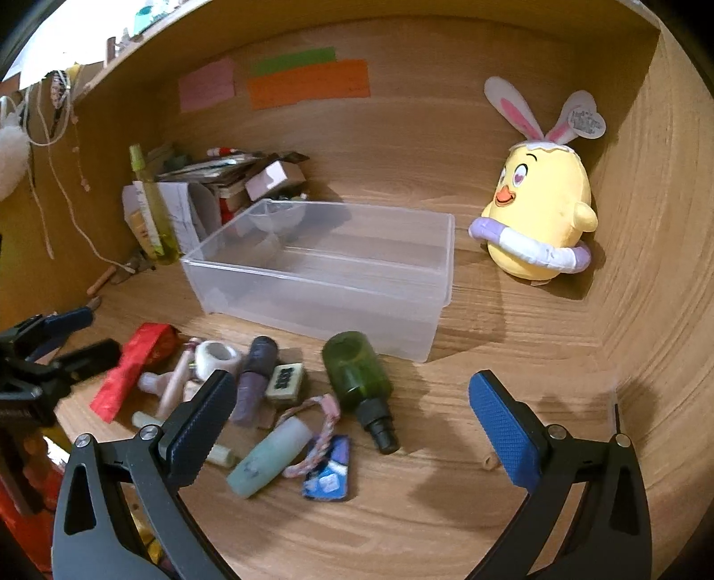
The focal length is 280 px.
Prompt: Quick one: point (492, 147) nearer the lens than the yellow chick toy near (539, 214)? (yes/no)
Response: no

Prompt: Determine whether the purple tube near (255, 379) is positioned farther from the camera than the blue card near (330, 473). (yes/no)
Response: yes

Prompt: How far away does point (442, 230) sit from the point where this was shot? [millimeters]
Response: approximately 307 mm

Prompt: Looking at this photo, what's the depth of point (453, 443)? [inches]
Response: approximately 6.7 in

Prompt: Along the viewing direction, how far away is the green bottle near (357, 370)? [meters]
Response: approximately 0.187 m

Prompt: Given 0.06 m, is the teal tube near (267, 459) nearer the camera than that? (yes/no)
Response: no

